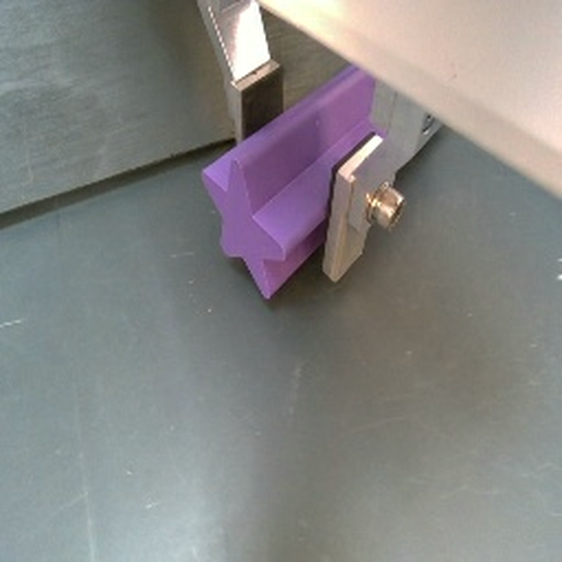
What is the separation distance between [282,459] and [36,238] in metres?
0.135

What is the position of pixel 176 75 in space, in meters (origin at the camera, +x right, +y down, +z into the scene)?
(-0.049, -0.078, 0.171)

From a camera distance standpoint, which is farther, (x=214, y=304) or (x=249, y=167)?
(x=214, y=304)

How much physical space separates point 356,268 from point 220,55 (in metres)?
0.086

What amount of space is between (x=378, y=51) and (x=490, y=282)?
0.115 m

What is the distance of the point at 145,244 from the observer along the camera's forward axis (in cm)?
15.7

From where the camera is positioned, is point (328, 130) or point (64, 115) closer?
point (328, 130)

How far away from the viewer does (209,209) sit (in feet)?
0.550

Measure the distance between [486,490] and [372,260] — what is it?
7.7 centimetres

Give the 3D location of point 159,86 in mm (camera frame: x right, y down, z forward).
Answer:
(-57, -73, 169)

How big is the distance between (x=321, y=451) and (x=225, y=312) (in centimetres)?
5.5

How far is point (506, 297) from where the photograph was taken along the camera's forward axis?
0.146 meters

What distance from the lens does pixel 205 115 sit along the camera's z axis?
0.584 ft

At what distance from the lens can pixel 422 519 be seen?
0.350ft

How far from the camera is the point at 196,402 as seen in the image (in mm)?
123

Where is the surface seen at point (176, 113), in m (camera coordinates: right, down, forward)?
(-0.050, -0.065, 0.174)

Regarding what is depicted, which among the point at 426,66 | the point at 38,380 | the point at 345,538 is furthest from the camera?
the point at 38,380

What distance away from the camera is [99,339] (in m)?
0.134

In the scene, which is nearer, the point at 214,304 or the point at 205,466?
the point at 205,466

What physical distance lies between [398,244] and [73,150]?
15.6 cm

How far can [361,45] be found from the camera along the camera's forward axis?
2.82 inches

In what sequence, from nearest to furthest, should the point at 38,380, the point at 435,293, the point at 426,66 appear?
the point at 426,66 < the point at 38,380 < the point at 435,293

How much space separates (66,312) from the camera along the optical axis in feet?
0.458
